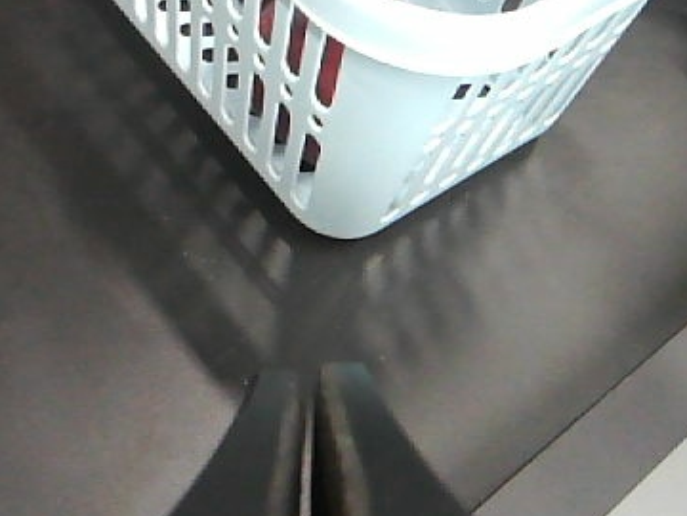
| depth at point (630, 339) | 40 centimeters |
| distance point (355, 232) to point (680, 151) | 18 centimeters |
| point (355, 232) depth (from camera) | 38 centimeters |
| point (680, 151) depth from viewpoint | 46 centimeters |
